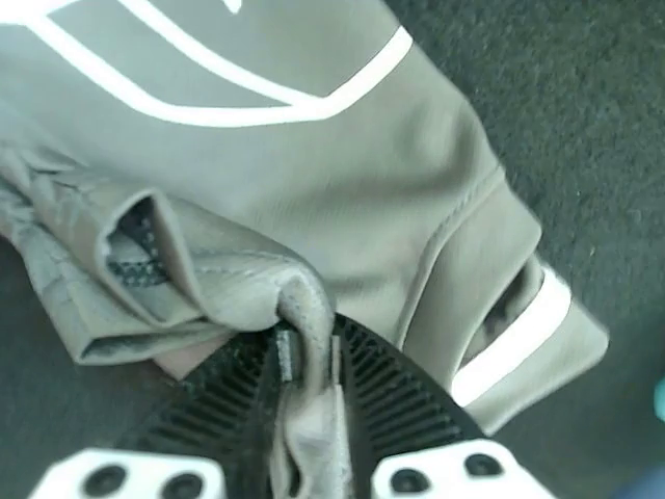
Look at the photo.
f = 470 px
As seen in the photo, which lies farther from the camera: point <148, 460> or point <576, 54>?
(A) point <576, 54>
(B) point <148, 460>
(A) point <576, 54>
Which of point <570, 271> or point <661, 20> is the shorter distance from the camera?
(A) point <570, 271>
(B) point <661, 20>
(B) point <661, 20>
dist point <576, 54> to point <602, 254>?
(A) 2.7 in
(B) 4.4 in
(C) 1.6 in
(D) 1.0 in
(A) 2.7 in
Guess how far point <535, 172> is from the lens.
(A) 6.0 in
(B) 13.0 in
(A) 6.0 in
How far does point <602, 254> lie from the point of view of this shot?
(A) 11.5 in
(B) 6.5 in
(B) 6.5 in
